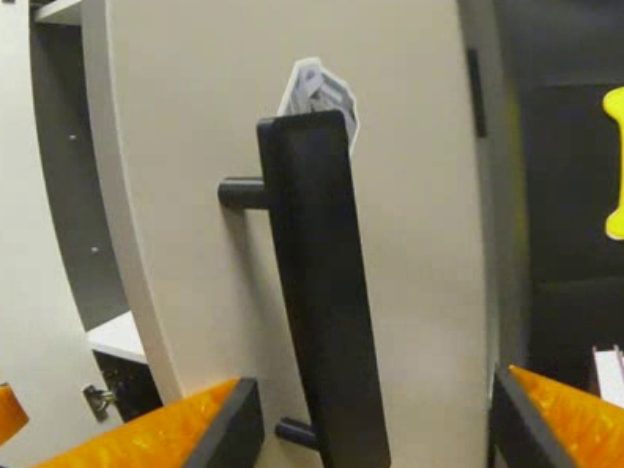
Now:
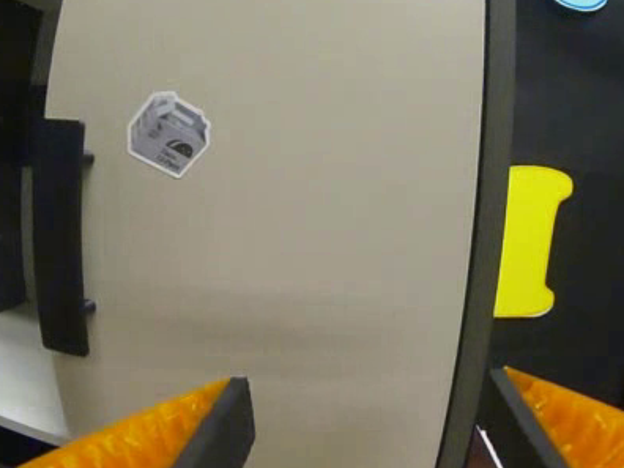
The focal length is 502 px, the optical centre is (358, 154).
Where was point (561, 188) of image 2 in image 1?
out of view
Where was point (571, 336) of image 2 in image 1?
out of view
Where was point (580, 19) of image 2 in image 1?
out of view
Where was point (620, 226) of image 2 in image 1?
out of view
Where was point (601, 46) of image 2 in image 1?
out of view
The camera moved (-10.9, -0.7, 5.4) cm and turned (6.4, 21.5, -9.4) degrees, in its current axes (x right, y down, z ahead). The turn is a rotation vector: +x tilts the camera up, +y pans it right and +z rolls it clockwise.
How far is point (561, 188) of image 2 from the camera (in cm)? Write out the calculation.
In image 1: out of view, so can't triangulate
Estimated depth ≈ 82.2 cm
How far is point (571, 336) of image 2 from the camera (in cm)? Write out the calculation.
In image 1: out of view, so can't triangulate
Estimated depth ≈ 83.2 cm
